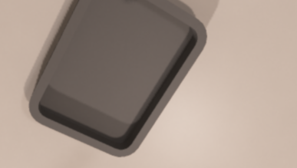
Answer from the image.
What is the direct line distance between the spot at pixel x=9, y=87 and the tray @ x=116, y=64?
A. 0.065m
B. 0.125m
A
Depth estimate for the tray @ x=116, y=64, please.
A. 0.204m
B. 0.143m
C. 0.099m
A
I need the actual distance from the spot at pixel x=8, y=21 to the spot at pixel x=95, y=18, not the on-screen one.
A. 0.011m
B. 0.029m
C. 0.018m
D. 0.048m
D
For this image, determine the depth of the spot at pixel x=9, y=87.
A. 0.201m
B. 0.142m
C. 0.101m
A
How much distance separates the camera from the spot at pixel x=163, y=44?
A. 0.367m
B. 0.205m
B
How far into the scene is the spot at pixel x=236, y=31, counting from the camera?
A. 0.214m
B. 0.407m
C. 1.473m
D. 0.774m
A
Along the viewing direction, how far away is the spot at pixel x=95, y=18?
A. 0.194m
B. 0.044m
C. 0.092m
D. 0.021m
A
